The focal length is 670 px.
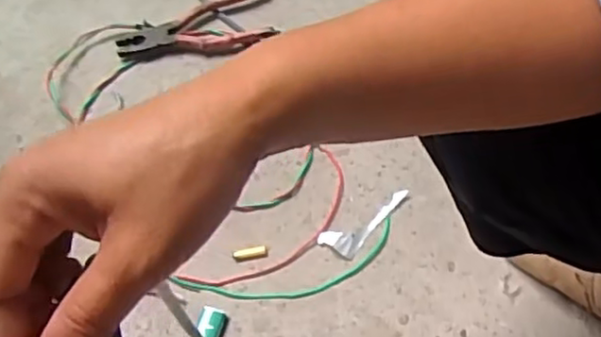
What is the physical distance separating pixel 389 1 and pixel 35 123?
0.586 m

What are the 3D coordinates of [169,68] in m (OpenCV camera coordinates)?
(-0.152, -0.116, 0.779)

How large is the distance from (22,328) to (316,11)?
0.633 meters

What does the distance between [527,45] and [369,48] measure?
0.068m

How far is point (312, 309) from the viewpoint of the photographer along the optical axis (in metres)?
0.655

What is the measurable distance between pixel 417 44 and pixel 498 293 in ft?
1.472

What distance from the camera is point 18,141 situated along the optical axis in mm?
747

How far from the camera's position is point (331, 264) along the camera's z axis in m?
0.671

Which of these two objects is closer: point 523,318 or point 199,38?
point 523,318

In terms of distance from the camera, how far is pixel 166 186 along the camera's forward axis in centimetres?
23.5

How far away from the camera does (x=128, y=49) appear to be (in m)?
0.781

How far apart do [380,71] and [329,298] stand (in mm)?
430

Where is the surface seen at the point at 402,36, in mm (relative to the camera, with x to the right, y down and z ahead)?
(40, -52, 262)

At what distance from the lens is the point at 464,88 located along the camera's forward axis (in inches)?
10.80

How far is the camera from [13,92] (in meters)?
0.776

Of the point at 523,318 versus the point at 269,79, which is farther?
the point at 523,318

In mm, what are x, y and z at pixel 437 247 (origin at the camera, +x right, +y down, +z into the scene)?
(137, 80, 674)

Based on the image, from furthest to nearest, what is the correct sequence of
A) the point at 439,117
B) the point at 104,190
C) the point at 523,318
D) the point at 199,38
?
the point at 199,38, the point at 523,318, the point at 439,117, the point at 104,190

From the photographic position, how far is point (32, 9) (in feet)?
2.647

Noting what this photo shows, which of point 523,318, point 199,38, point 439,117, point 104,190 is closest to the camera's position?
point 104,190

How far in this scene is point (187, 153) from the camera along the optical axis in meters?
0.237

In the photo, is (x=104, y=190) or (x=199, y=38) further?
(x=199, y=38)

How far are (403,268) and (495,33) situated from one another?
1.400 feet
